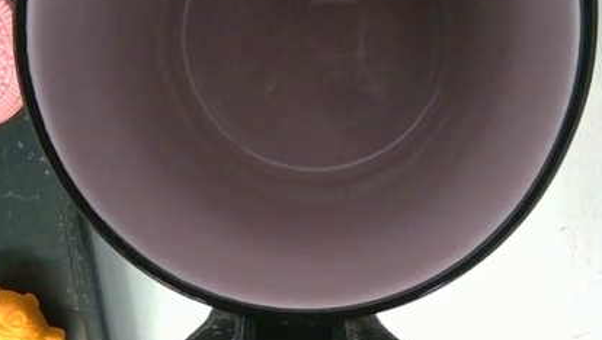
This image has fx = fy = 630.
At what distance from the camera does the spot at pixel (346, 18) appear?
Answer: The camera is 5.9 in from the spot at pixel (346, 18).
What distance separates the dark mug at (308, 67) from the camera?
Answer: It's about 6.0 in away.
Okay, the spot at pixel (518, 64) versus the spot at pixel (448, 310): which one's closer to the camera?
Answer: That would be the spot at pixel (518, 64).
What's the depth of the spot at pixel (432, 321) in this frame?
Answer: It's about 8.1 in away.
